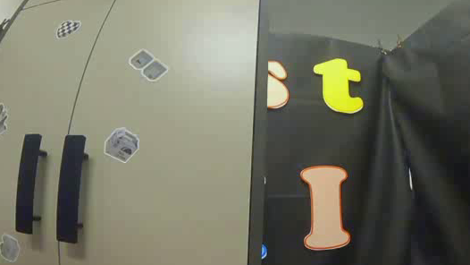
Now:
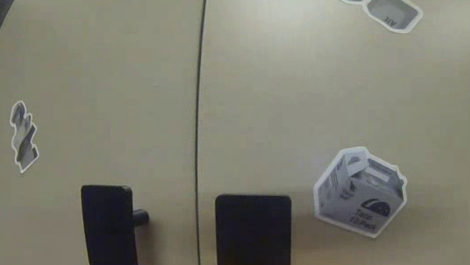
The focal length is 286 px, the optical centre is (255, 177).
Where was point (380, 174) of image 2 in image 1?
[129, 137]
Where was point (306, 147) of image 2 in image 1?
[104, 128]
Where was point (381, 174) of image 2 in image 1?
[129, 137]
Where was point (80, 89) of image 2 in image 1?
[35, 104]
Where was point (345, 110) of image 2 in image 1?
[120, 114]
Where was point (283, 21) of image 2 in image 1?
[109, 80]
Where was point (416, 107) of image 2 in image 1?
[148, 112]
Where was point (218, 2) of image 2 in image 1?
[90, 71]
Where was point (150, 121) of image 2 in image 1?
[58, 118]
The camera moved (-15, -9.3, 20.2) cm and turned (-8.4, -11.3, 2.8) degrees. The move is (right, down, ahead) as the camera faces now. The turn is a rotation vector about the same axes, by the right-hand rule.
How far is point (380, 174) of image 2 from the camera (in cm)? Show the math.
Match in image 1: (129, 137)
Lens distortion: too large to triangulate
Depth ~ 12.7 cm
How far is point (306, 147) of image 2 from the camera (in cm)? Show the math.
Match in image 1: (104, 128)
Lens distortion: too large to triangulate
Depth ~ 13.1 cm
